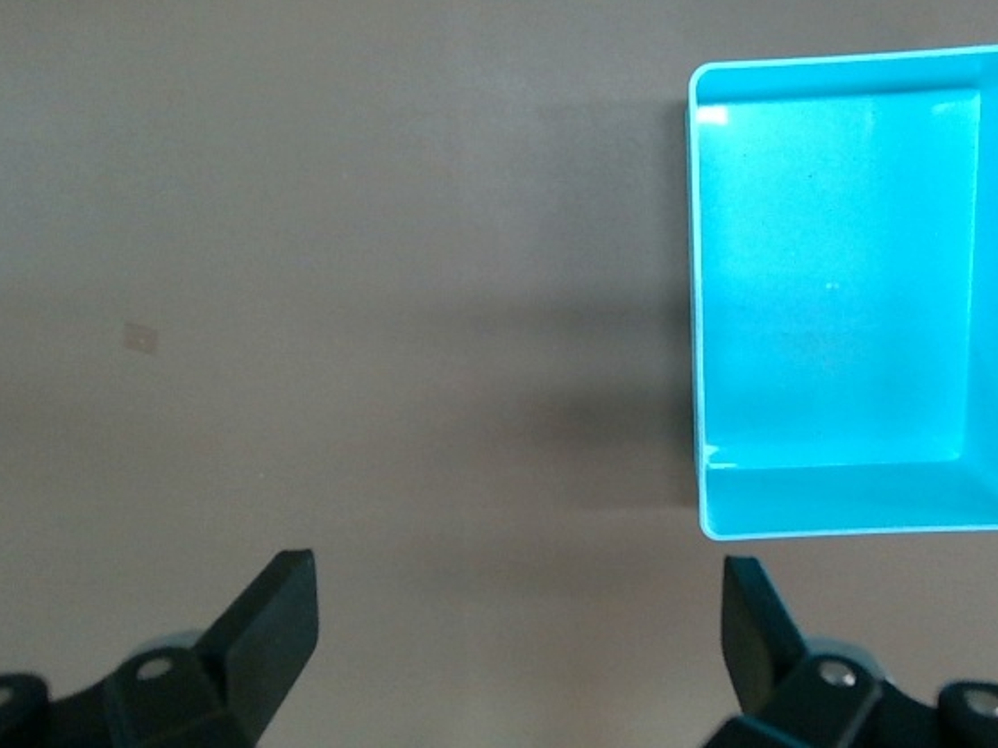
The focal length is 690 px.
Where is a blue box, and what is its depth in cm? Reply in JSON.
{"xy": [882, 201], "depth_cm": 53.3}
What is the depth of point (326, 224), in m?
0.557
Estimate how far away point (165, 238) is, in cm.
56.5
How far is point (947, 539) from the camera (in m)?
0.580
